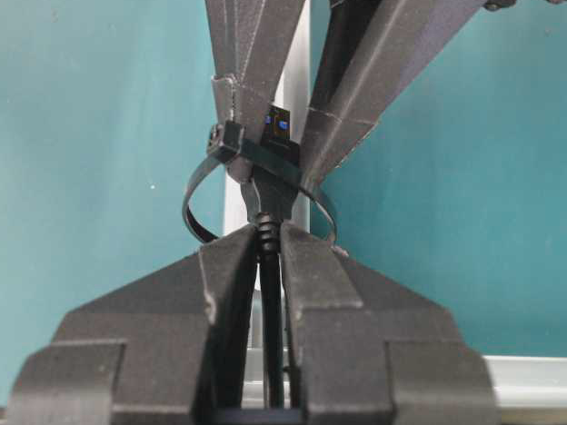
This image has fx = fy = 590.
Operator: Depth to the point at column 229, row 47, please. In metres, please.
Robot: Approx. 0.126 metres.
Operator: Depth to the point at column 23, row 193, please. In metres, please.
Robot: Approx. 0.224 metres.
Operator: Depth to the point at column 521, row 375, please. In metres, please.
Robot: Approx. 0.192 metres.
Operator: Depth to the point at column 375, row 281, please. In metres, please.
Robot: Approx. 0.096 metres.
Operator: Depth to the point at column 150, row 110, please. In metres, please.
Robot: Approx. 0.244 metres.
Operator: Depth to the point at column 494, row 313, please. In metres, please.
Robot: Approx. 0.226 metres.
